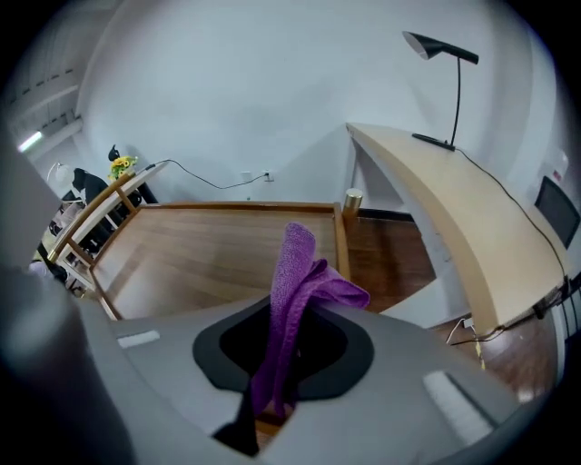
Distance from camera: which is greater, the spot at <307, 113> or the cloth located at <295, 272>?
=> Looks like the spot at <307, 113>.
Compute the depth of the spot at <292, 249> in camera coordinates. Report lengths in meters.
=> 0.103 m.
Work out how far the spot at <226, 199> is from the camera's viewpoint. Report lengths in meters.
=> 1.242 m from the camera.
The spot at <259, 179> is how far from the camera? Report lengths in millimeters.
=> Roughly 1040 mm.
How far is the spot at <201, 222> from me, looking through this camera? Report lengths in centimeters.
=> I'd estimate 22.1 cm.
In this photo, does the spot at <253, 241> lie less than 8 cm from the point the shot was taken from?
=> no
